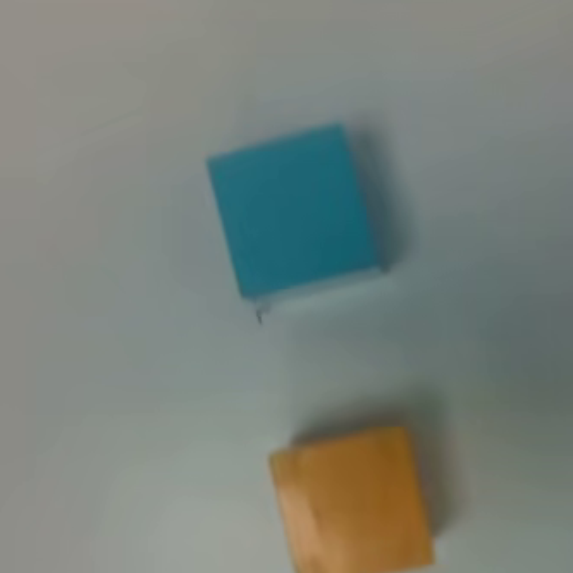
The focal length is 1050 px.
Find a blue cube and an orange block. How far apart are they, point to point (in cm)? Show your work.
Blue cube: at (295, 222), depth ≈ 30.3 cm
Orange block: at (350, 489), depth ≈ 30.3 cm
Difference across the image ≈ 7.9 cm
Depth difference = 30.3 - 30.3 = 0.0 cm
Total distance = sqrt(difference across the image^2 + depth difference^2) = sqrt(7.9^2 + 0.0^2) = 7.9 cm
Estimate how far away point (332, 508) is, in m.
0.304
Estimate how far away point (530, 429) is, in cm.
34.3
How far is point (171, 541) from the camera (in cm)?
34.9
